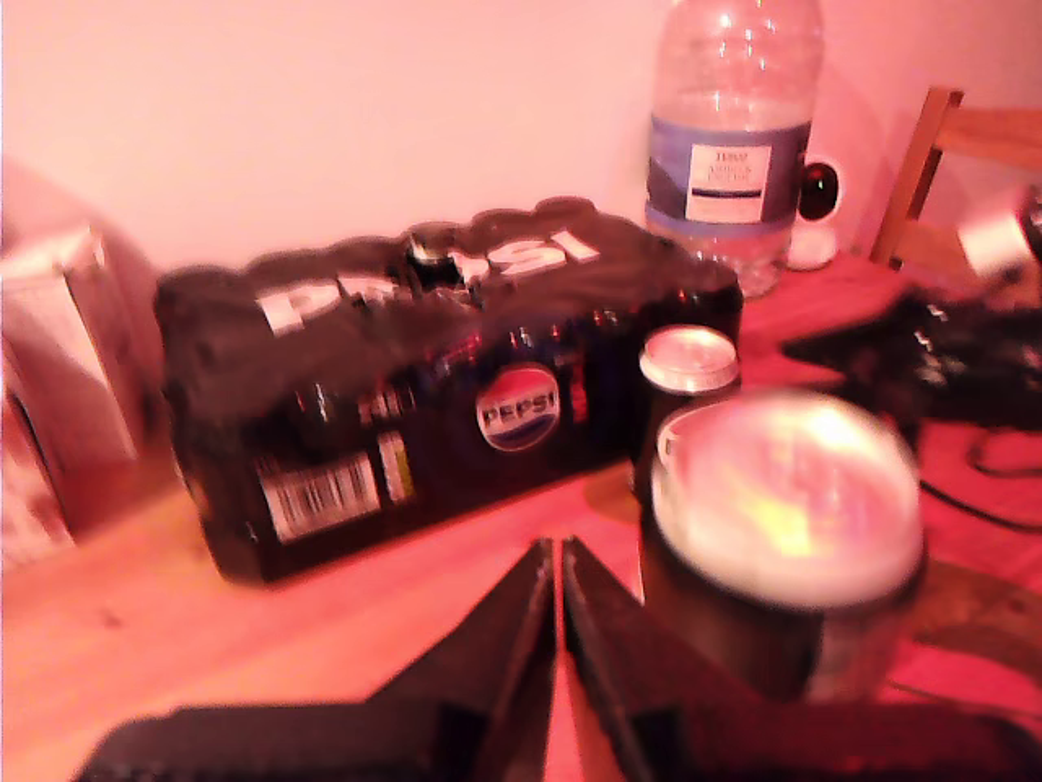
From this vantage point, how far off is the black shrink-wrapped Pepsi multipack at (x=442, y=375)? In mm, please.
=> I'd say 444 millimetres.
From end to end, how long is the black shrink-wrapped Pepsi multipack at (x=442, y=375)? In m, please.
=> 0.386 metres, roughly.
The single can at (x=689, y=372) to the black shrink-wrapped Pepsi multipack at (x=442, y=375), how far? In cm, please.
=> It's about 14.8 centimetres.
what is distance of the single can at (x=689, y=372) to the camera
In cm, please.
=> Close to 43.5 centimetres.
